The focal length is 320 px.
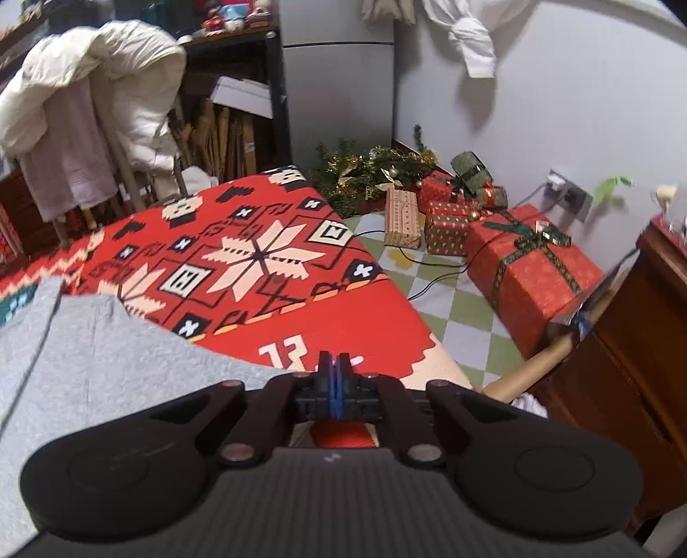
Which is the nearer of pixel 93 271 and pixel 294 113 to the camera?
pixel 93 271

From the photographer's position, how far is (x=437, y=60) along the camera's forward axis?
1016 mm

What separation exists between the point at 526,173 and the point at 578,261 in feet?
1.423

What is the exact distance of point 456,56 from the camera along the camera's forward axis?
917 millimetres

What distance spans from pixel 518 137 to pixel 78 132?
4.131ft

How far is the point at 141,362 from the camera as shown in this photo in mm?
175

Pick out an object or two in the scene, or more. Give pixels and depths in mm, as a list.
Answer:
- white padded coat (147, 82): 523 mm
- checked floor (455, 309): 839 mm
- tinsel garland (374, 171): 1255 mm

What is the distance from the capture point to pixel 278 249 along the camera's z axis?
10.02 inches

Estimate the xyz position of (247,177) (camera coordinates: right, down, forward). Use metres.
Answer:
(-0.100, -0.123, 0.355)

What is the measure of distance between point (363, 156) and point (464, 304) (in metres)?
0.776

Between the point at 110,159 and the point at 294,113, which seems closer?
the point at 110,159

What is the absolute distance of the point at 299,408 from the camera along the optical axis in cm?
9.0

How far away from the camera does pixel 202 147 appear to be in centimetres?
124.4

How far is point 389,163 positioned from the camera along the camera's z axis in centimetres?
127.4

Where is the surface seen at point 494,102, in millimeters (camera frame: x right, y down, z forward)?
(571, -624, 873)

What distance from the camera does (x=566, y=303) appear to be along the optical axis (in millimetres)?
545

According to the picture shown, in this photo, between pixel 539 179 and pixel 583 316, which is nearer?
pixel 583 316

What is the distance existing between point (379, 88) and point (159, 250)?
4.488ft
